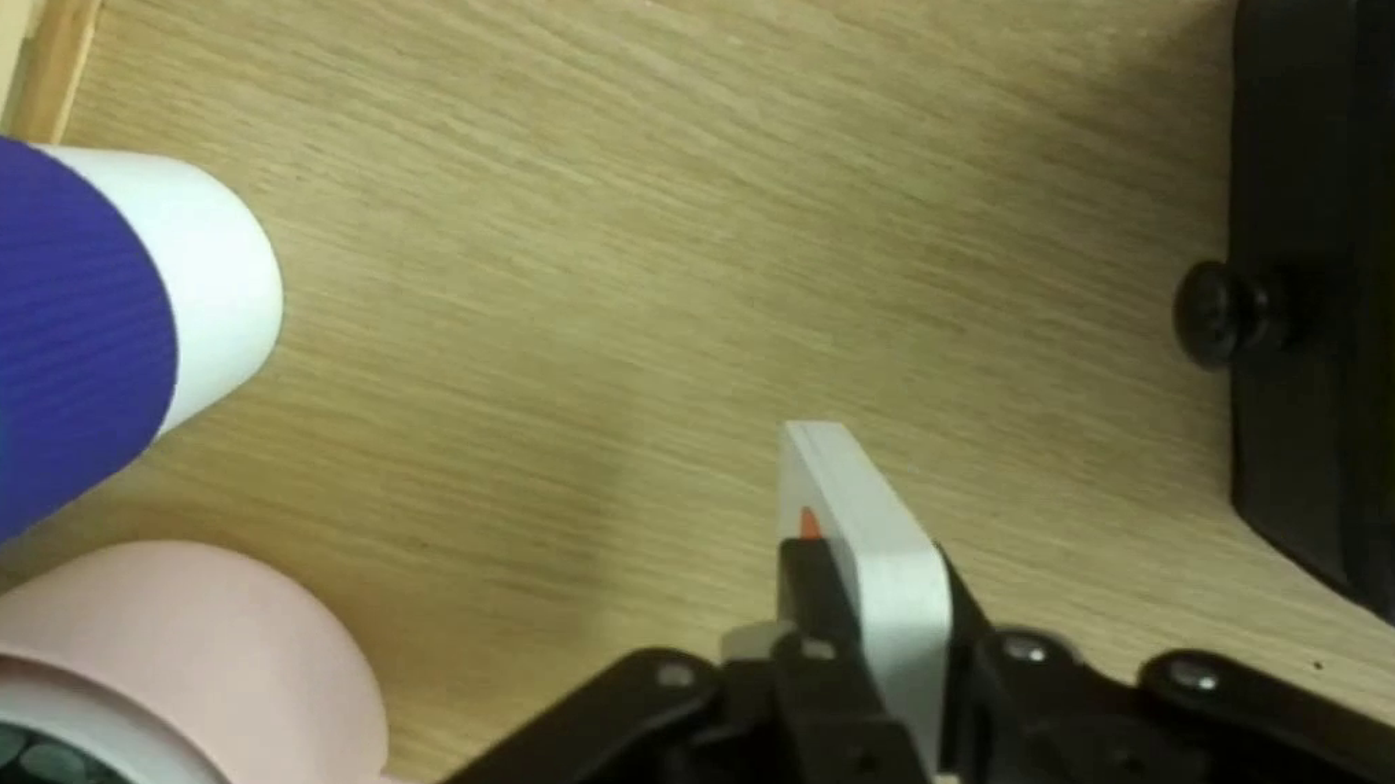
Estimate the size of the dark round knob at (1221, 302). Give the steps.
Real size ≈ 2.2 cm
Opposite edges: (1206, 263), (1242, 356)
Size in the image = √((1242 − 1206)² + (356 − 263)²) = 100 px
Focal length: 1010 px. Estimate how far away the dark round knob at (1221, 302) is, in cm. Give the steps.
Depth = focal length × real size ÷ size in the image = 1010 × 2.2 ÷ 100 = 22.2 cm
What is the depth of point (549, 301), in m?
0.27
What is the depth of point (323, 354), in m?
0.28
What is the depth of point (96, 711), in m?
0.22
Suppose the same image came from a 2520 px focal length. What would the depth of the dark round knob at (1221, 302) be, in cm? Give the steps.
Depth = focal length × real size ÷ size in the image = 2520 × 2.2 ÷ 100 = 55.4 cm
